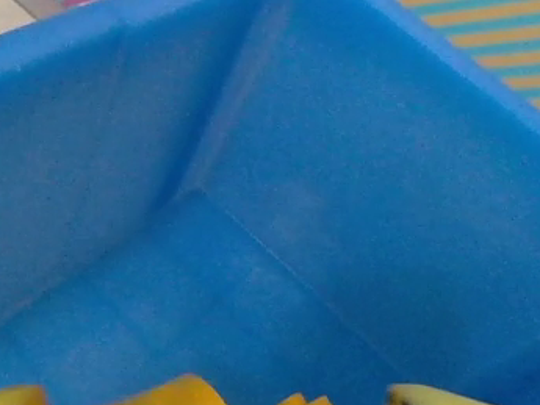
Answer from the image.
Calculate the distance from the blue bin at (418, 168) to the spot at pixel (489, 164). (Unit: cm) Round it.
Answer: 2 centimetres
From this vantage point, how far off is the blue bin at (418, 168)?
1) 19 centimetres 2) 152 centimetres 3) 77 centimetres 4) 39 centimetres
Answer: 1
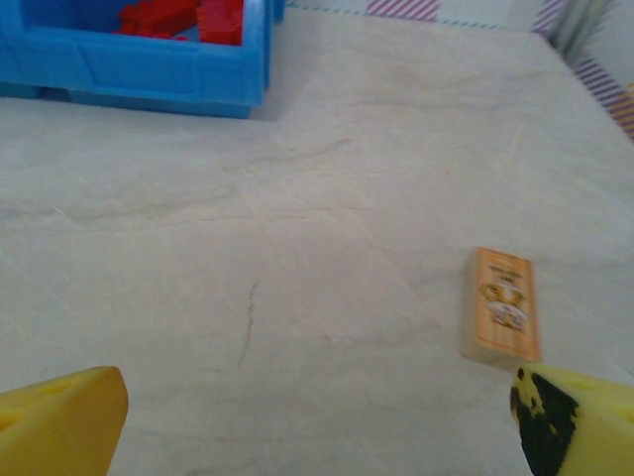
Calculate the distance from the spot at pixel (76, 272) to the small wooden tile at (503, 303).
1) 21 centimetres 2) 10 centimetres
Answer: 1
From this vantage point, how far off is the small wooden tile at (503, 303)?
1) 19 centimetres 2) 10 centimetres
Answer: 1
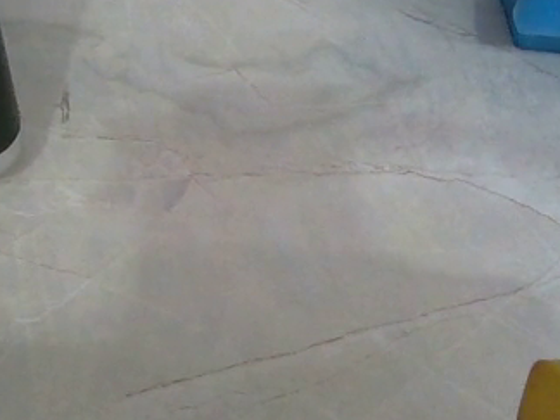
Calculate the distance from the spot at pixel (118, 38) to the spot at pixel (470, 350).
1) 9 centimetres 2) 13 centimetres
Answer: 2
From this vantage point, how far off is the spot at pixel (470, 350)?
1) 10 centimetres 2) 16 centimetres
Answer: 2
